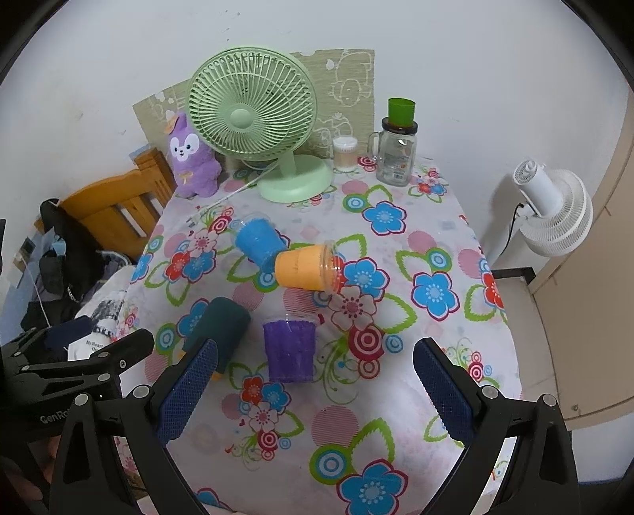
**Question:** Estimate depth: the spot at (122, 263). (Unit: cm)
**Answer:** 79.6 cm

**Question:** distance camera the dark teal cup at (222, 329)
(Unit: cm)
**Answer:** 29.5 cm

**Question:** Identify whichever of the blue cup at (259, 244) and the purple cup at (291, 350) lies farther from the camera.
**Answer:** the blue cup

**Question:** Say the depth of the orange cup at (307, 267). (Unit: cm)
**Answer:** 32.4 cm

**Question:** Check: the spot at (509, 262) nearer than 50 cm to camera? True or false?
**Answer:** false

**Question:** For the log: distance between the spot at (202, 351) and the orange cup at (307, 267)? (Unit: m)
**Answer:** 0.237 m

